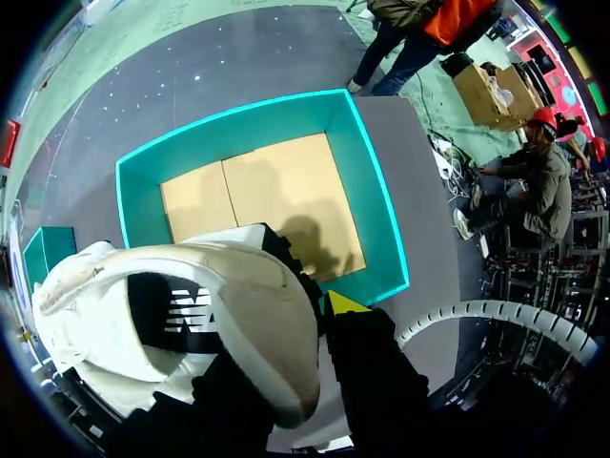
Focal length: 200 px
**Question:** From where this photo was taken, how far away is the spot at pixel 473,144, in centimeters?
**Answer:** The depth is 143.2 cm.

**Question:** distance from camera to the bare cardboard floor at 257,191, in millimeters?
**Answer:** About 357 mm.

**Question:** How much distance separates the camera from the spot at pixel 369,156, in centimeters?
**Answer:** I'd say 25.4 cm.

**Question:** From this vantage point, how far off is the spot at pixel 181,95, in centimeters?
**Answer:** The depth is 105.6 cm.

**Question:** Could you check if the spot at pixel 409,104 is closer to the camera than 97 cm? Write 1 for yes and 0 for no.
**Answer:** 1

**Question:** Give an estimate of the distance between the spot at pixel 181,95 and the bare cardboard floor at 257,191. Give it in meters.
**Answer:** Somewhere around 1.388 m.

